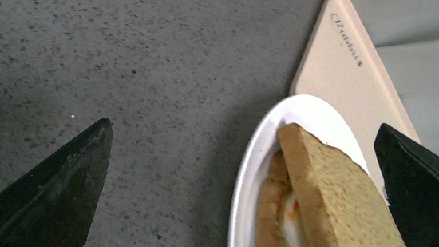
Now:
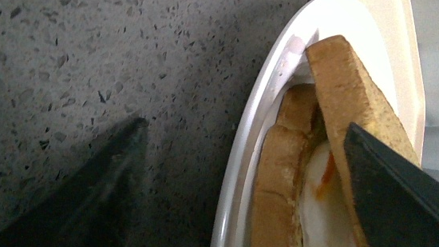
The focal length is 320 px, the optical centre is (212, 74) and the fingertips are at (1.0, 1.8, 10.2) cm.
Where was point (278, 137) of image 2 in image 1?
[268, 186]
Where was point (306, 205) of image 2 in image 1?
[285, 224]
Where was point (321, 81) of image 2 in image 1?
[285, 151]
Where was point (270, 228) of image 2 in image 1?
[266, 239]
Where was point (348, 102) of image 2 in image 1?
[299, 162]
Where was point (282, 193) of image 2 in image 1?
[271, 218]
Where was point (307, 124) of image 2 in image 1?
[284, 175]
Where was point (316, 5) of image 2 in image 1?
[282, 104]
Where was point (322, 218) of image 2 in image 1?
[294, 231]
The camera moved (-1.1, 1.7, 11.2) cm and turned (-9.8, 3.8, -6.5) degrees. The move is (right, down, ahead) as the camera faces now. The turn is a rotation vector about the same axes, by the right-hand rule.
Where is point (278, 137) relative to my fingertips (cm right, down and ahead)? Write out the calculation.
Match in image 1: (268, 186)
Lens distortion: small
With the camera's turn undone = (268, 186) rotated by (9.8, -3.8, 6.5) degrees = (235, 131)
Disparity in x = 235 − 278 = -43 px
Pixels from centre = 235 − 212 = 23 px
Depth = (focal length × move right − pixels from centre × move ahead) / disparity = (320 × (-1.1) − 23 × 11.2) / (-43) = (-352 − 257.6) / (-43) = -609.6 / (-43) = 14.2 cm
Right of the camera = (x − centre x) × depth / focal length = (278 − 212) × 14.2 / 320 = 2.9 cm
Down from the camera = (y − centre y) × depth / focal length = (137 − 74) × 14.2 / 320 = 2.8 cm
From the fingertips = (right, down, depth) − fingertips = (2.9, 2.8, 14.2) − (1.0, 1.8, 10.2) = (1.9, 1.0, 4.0) cm
Would closing now pinch that exact spot? no
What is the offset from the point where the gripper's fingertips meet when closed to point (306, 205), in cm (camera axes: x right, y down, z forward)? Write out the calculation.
Match in image 1: (285, 224)
Lens distortion: small
With the camera's turn undone = (285, 224) rotated by (9.8, -3.8, 6.5) degrees = (246, 166)
Disparity in x = 246 − 306 = -60 px
Pixels from centre = 246 − 212 = 34 px
Depth = (focal length × move right − pixels from centre × move ahead) / disparity = (320 × (-1.1) − 34 × 11.2) / (-60) = (-352 − 380.8) / (-60) = -732.8 / (-60) = 12.2 cm
Right of the camera = (x − centre x) × depth / focal length = (306 − 212) × 12.2 / 320 = 3.6 cm
Down from the camera = (y − centre y) × depth / focal length = (205 − 74) × 12.2 / 320 = 5.0 cm
From the fingertips = (right, down, depth) − fingertips = (3.6, 5.0, 12.2) − (1.0, 1.8, 10.2) = (2.6, 3.2, 2.0) cm
Would closing now pinch that exact spot? no
